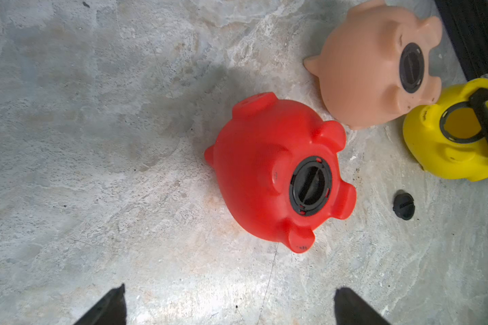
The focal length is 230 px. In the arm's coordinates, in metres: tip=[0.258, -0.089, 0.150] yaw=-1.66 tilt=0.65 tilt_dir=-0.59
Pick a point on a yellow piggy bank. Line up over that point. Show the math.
Yellow piggy bank: at (443, 137)
Spot straight below the gripper: (181, 234)
Error right in the picture ~ 0.312 m
Error up in the picture ~ 0.098 m
Picture right, in the arm's axes = (cos(yaw), sin(yaw)) = (cos(-1.66), sin(-1.66)) = (-0.089, -0.996)
Picture up, in the arm's axes = (-sin(yaw), cos(yaw)) = (0.996, -0.089)
Move = error right * picture right + error up * picture up = 0.312 * (-0.089, -0.996) + 0.098 * (0.996, -0.089) = (0.070, -0.319) m
Goal = tip + move = (0.258, -0.089) + (0.070, -0.319) = (0.328, -0.408) m
Length of the move = sqrt(0.070**2 + (-0.319)**2) = 0.327 m
Already lined up (within 0.02 m)? 0.327 >= 0.02, so no
